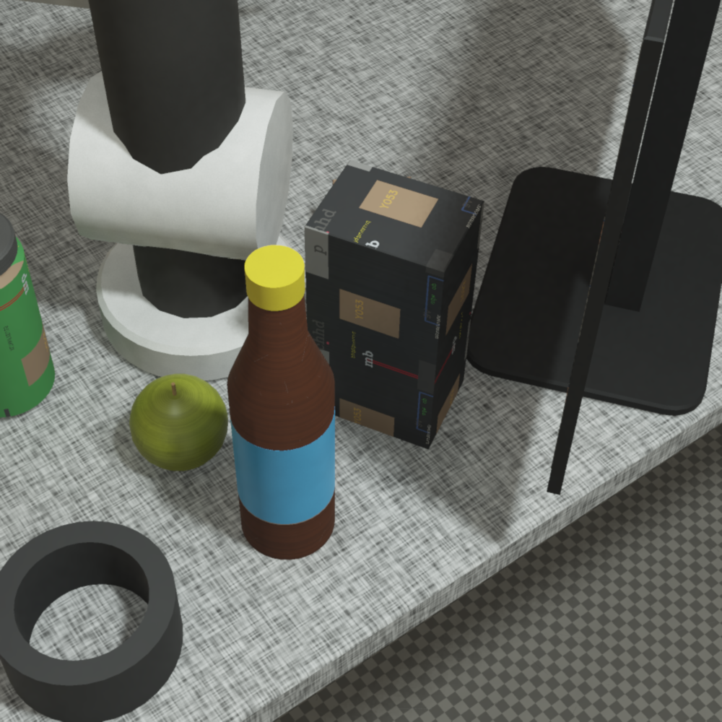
**So is the spot at pixel <127, 142> further from the camera than 0.46 meters, would you say? (Y/N)**
Y.

**The bottle at <282, 414> — depth?**
The bottle at <282, 414> sits 0.704 meters from the camera.

**Quick one: depth of the box at <393, 297>?**
The camera is separated from the box at <393, 297> by 0.772 meters.

**distance camera the monitor at <561, 248>**
From the viewpoint of this photo, the monitor at <561, 248> is 0.979 meters away.

**Is the spot at pixel <603, 209> in excess of 0.54 meters from the lens? (Y/N)**
Y.

